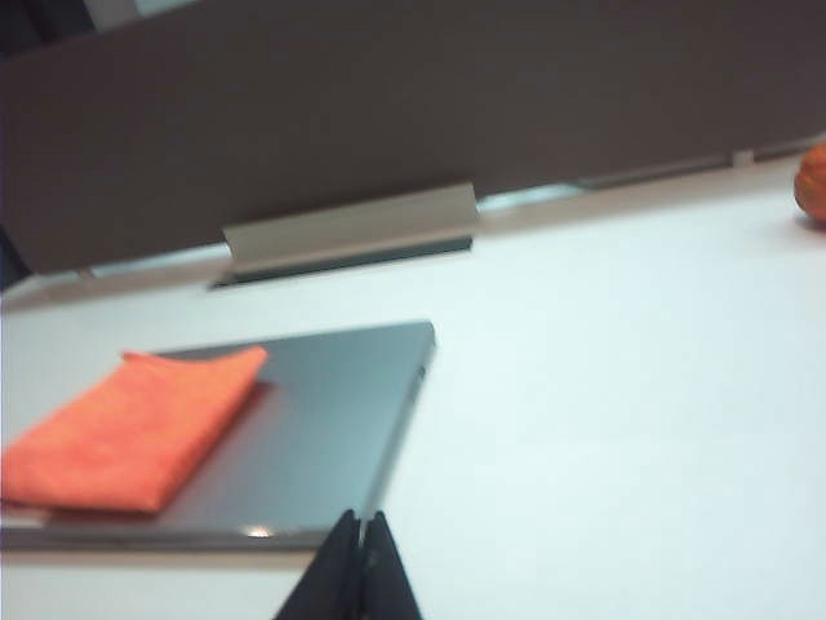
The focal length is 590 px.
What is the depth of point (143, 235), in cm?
93.4
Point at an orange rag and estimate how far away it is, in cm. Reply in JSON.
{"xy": [119, 448], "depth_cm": 41.3}
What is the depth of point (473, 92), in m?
0.719
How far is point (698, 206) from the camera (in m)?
0.634
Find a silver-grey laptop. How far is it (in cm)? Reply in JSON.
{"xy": [305, 452], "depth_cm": 38.4}
